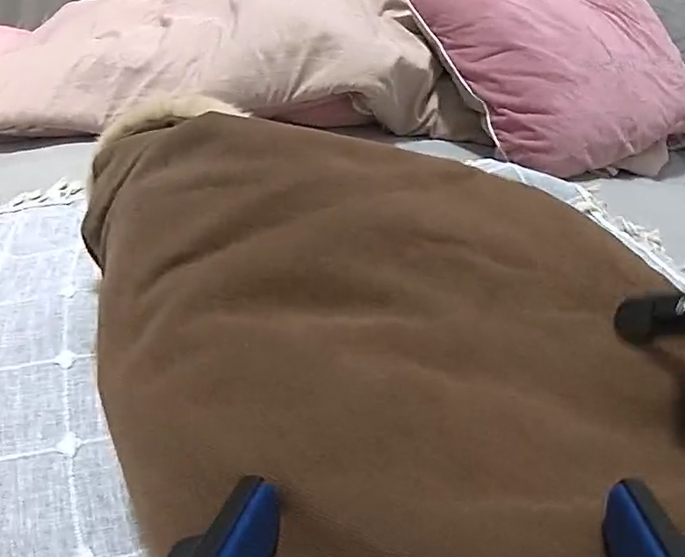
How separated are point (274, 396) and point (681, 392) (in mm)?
116

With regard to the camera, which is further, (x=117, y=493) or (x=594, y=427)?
(x=117, y=493)

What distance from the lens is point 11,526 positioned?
0.203m

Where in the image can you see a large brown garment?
(391, 376)

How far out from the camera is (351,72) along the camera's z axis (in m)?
0.684

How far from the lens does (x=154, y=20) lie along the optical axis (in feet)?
2.295

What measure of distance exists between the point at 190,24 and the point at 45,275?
19.14 inches

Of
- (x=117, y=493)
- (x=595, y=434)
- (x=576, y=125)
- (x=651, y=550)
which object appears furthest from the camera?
(x=576, y=125)

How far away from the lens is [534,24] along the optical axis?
70.9cm

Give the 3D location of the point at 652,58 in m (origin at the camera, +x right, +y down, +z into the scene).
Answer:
(0.510, -0.408, 0.776)

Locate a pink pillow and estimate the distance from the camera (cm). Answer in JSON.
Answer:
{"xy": [558, 60], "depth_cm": 69.4}

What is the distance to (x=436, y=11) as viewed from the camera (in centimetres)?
71.2

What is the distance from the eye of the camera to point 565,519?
0.105 meters

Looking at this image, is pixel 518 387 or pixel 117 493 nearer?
pixel 518 387

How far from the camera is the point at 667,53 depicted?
79.7 cm

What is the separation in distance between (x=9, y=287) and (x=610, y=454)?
392 millimetres

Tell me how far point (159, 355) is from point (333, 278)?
0.060 metres

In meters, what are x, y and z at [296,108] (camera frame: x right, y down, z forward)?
(-0.066, -0.222, 0.686)

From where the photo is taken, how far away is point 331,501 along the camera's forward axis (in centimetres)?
11.5

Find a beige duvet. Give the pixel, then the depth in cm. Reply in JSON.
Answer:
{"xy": [215, 33], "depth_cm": 70.0}
